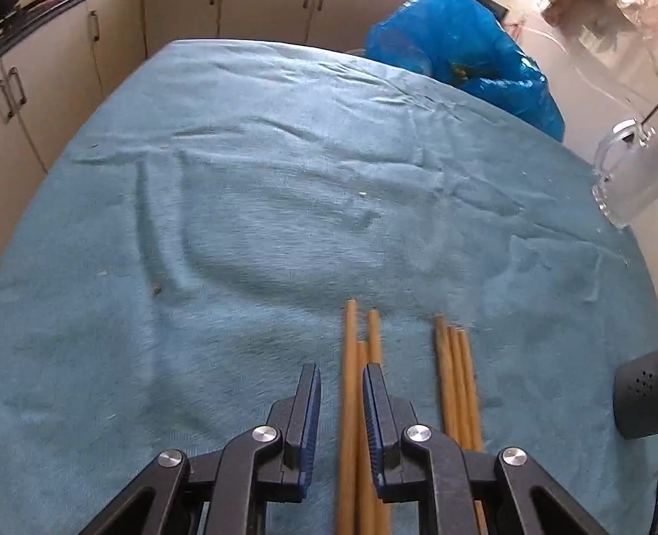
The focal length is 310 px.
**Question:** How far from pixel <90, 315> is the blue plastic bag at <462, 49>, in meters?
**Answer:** 0.717 meters.

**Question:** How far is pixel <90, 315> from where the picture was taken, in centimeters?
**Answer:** 12.3 centimeters.

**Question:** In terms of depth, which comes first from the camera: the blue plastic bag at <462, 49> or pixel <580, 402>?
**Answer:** Pixel <580, 402>.

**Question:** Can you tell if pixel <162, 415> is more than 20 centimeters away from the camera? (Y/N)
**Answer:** N.

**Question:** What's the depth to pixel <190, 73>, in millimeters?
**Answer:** 238 millimeters.

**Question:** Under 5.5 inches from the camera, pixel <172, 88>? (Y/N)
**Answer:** N.

